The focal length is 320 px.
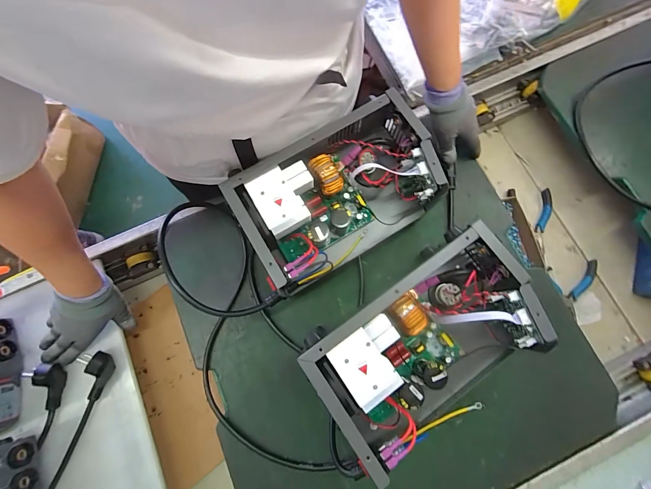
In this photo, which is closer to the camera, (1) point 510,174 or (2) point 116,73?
(2) point 116,73

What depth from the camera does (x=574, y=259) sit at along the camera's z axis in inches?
24.12

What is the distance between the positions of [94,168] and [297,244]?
1.327 metres

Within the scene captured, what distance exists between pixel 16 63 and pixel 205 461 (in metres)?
0.605

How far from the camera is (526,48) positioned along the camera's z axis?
0.596 m

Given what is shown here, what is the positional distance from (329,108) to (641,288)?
66.6 cm

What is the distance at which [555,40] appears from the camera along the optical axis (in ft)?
2.093

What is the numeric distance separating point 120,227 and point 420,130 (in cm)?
135.7

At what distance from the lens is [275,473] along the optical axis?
0.487 metres

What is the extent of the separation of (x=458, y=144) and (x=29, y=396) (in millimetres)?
821

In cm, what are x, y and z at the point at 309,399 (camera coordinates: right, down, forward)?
(-2.4, 24.0, 50.3)

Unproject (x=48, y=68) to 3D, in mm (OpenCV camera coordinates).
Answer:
(-153, -98, 175)

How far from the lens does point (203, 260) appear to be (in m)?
0.558

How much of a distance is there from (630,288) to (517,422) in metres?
0.364

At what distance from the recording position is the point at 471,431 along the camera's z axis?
493 mm

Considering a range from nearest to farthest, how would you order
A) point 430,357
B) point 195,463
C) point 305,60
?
point 305,60
point 430,357
point 195,463

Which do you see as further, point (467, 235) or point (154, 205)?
point (154, 205)

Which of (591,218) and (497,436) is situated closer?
(497,436)

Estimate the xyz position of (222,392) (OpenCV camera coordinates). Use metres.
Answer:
(-0.163, 0.233, 0.514)

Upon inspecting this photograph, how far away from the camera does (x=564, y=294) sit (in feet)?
1.960

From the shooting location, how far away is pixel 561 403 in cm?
49.8

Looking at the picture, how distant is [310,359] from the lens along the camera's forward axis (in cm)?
36.1

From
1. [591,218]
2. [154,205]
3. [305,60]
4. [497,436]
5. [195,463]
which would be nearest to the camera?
[305,60]
